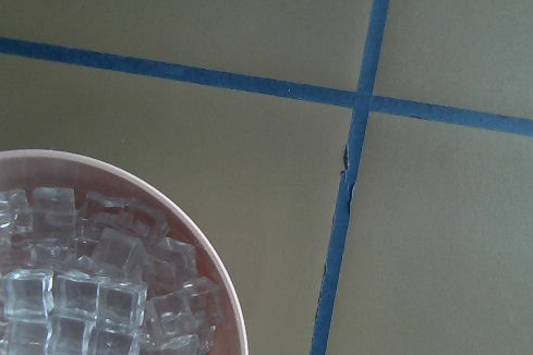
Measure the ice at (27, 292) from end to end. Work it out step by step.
Physical span ≈ 2.8 cm
Edges: (27, 269), (27, 318)
Apparent span = 318 − 269 = 49 px
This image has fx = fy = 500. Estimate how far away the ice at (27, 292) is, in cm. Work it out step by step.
Depth = focal length × physical span ÷ apparent span = 500 × 2.8 ÷ 49 = 28.6 cm
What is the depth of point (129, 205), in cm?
28.3
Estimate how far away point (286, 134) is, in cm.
32.8
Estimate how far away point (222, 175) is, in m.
0.331
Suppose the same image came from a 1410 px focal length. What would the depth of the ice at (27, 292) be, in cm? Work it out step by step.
Depth = focal length × physical span ÷ apparent span = 1410 × 2.8 ÷ 49 = 80.6 cm
